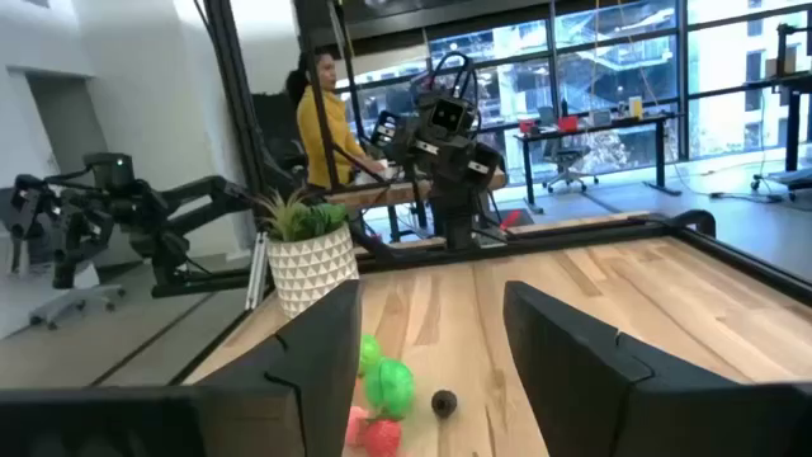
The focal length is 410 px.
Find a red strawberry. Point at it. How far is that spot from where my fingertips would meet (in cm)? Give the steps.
Where the fingertips would meet: pixel (444, 300), depth ≈ 10.9 cm
Red strawberry: pixel (382, 436), depth ≈ 32.9 cm
Ahead = object depth - fingertip depth = 32.9 - 10.9 = 22.0 cm
Right of the fingertips ≈ -2.8 cm
Down from the fingertips ≈ 14.7 cm
Total distance = √(ahead² + right² + down²) = √(22.0² + (-2.8)² + 14.7²) = 26.6 cm
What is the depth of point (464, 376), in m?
0.430
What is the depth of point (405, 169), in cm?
56.7
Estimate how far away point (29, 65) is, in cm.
305.1
